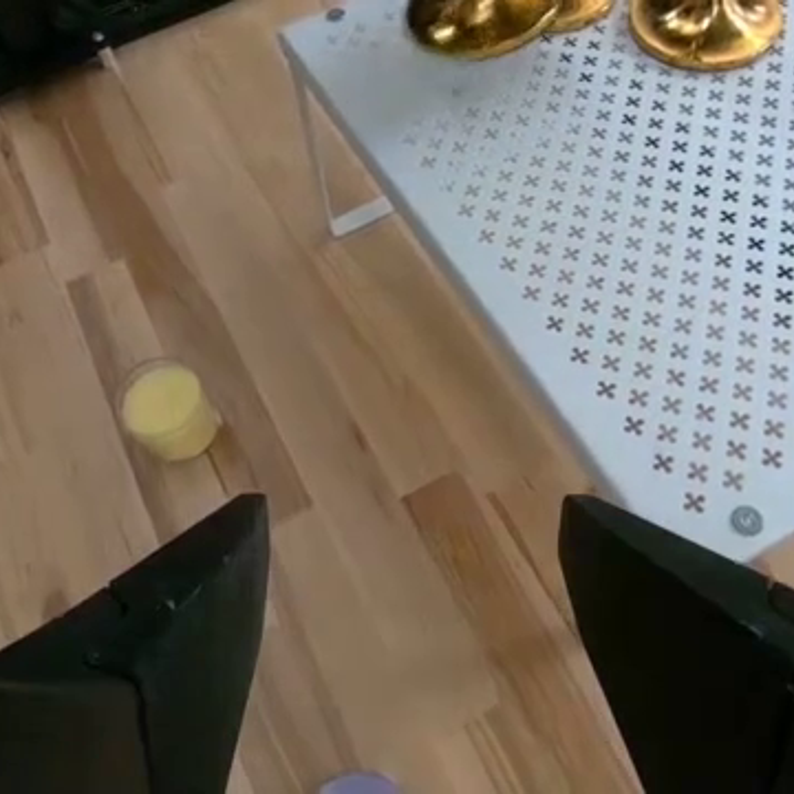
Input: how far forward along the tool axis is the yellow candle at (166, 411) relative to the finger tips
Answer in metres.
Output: 0.274 m in the pointing direction.
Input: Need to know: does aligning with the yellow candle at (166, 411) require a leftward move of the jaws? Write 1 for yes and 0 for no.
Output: 1
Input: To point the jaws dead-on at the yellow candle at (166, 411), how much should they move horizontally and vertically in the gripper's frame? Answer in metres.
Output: Go 0.117 m to the left and 0.089 m down.
